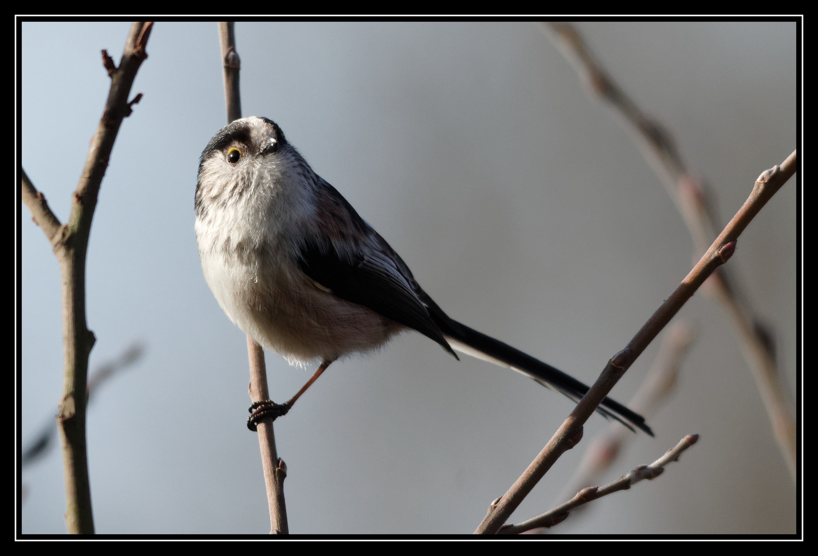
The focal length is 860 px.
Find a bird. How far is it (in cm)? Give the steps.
Pixel: (322, 270)
Endpoints: (198, 188), (649, 433)
Apparent span = sqrt((649 - 198)^2 + (433 - 188)^2) = 513 px
Actual span: about 12.8 cm
Distance from the camera = focal length * actual span / apparent span = 860 * 12.8 / 513 = 21.5 cm
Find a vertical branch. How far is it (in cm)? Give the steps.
Pixel: (255, 352)
Endpoints: (222, 21), (276, 532)
Apparent span = sqrt((276 - 222)^2 + (532 - 21)^2) = 514 px
Actual span: about 12.1 cm
Distance from the camera = focal length * actual span / apparent span = 860 * 12.1 / 514 = 20.2 cm
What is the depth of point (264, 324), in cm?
20.7
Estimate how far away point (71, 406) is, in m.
0.130
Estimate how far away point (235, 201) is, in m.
0.208
